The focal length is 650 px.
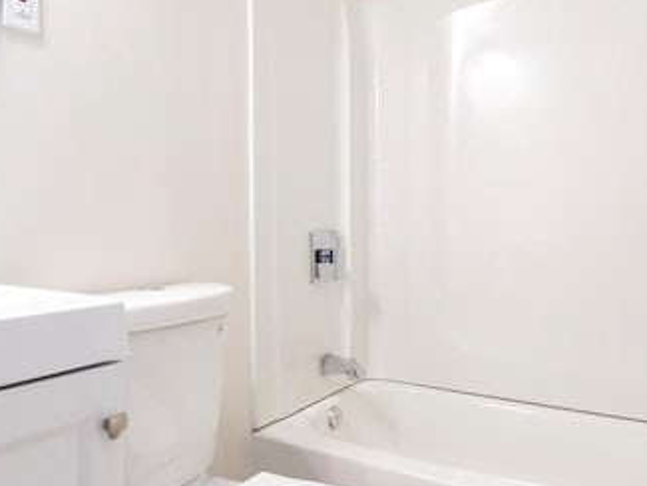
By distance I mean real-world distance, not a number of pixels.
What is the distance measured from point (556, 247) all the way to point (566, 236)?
5 centimetres

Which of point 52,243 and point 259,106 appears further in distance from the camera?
point 259,106

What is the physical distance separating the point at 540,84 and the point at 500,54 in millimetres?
163

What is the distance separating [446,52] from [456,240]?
0.63 metres

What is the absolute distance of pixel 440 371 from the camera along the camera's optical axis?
226 cm

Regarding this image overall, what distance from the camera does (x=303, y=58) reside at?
2009mm

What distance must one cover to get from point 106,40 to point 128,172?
292 millimetres

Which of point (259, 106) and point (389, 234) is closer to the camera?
point (259, 106)

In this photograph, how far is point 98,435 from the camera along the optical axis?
33.2 inches

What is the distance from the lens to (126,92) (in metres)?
1.40

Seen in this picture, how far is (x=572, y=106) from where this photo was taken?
202 centimetres

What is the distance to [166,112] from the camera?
59.6 inches

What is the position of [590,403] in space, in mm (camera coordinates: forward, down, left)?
(2032, 465, -775)

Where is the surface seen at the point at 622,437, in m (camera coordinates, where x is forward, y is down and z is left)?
(1.94, 0.53, -0.82)

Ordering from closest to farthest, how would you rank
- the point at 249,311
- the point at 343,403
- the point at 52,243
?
the point at 52,243
the point at 249,311
the point at 343,403

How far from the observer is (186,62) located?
62.0 inches

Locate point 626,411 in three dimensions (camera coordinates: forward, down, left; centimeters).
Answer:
(198, 47, -85)

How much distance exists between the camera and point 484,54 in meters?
2.14

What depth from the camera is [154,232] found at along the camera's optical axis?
1489mm

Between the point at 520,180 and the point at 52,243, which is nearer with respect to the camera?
the point at 52,243

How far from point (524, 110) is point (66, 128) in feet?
4.70

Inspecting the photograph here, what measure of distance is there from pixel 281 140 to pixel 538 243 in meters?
0.87

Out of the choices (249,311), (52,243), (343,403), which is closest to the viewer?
(52,243)
